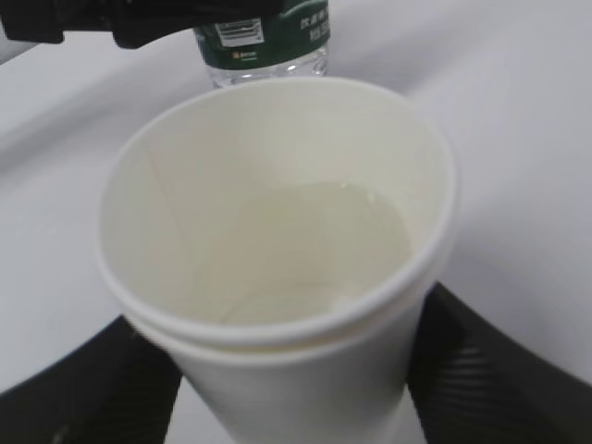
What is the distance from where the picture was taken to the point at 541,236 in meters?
0.190

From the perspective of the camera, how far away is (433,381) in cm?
9.8

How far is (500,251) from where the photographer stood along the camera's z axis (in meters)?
0.191

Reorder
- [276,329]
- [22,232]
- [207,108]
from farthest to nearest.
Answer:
[22,232]
[207,108]
[276,329]

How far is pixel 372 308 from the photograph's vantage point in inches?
2.73

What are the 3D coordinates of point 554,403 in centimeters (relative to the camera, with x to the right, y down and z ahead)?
(3.7, 2.8, 6.5)

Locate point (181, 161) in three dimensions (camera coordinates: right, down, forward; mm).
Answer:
(-29, -11, 113)

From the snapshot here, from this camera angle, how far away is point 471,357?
0.081m

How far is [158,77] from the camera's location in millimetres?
432

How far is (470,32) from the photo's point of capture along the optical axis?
310 mm

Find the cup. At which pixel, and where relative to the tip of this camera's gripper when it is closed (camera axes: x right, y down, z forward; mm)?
(277, 249), offset (-5, -12, 20)

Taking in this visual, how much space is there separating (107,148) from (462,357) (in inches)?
13.61

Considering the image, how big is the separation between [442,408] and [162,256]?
0.071 metres

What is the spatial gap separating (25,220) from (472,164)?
0.303 metres

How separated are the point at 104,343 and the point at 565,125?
9.04 inches

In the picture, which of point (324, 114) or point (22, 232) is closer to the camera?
point (324, 114)

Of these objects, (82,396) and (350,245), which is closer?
(82,396)

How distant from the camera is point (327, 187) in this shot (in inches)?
4.97
